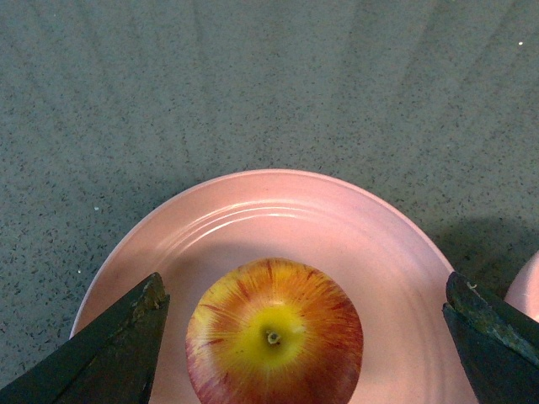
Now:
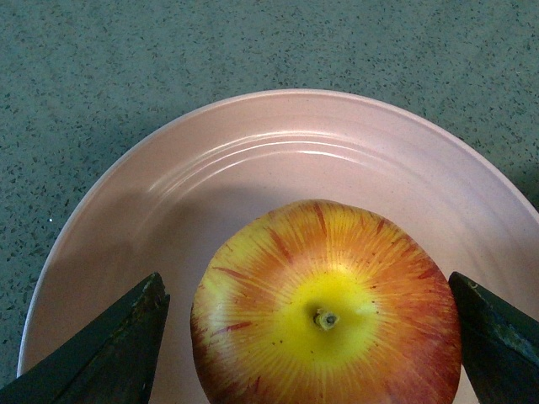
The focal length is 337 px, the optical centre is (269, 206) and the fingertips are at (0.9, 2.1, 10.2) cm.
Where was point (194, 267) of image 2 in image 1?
[189, 305]
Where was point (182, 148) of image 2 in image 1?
[181, 216]
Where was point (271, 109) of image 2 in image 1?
[249, 184]
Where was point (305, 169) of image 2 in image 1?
[276, 228]
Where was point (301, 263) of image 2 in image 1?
[256, 300]
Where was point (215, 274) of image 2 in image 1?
[201, 309]
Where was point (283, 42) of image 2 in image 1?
[262, 125]
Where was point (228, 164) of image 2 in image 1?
[217, 226]
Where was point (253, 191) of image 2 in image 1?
[235, 246]
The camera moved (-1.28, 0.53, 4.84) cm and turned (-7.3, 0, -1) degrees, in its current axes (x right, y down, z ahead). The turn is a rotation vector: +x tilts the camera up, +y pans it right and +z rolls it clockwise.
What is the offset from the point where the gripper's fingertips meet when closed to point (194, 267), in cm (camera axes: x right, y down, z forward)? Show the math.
Same point in image 1: (189, 305)
Lens distortion: small
Corrected for the turn = (189, 305) rotated by (7.3, 0, 1) degrees = (190, 258)
Shift in y = 258 - 267 = -9 px, too small to triangulate
Estimated depth ≈ 14.1 cm
Right of the camera = (x - centre x) × depth / focal length = (194 - 269) × 14.1 / 337 = -3.1 cm
Down from the camera = (y - centre y) × depth / focal length = (267 - 206) × 14.1 / 337 = 2.6 cm
From the fingertips = (right, down, depth) - fingertips = (-3.1, 2.6, 14.1) - (0.9, 2.1, 10.2) = (-4.0, 0.5, 3.9) cm
Is that point where the fingertips would close? no
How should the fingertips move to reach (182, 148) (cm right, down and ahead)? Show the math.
Same point in image 1: (181, 216)
Lens distortion: small
Corrected for the turn = (181, 216) rotated by (7.3, 0, 1) degrees = (181, 171)
Shift in y = 171 - 148 = 23 px
Pixels from centre = 171 - 206 = -35 px
Depth = (focal length × move down - pixels from centre × move ahead) / shift = (337 × 0.53 - (-35) × 4.84) / 23 = (178.61 - (-169.4)) / 23 = 348.01 / 23 = 15.1 cm
Right of the camera = (x - centre x) × depth / focal length = (182 - 269) × 15.1 / 337 = -3.9 cm
Down from the camera = (y - centre y) × depth / focal length = (148 - 206) × 15.1 / 337 = -2.6 cm
From the fingertips = (right, down, depth) - fingertips = (-3.9, -2.6, 15.1) - (0.9, 2.1, 10.2) = (-4.8, -4.7, 4.9) cm
Is that point where the fingertips would close? no
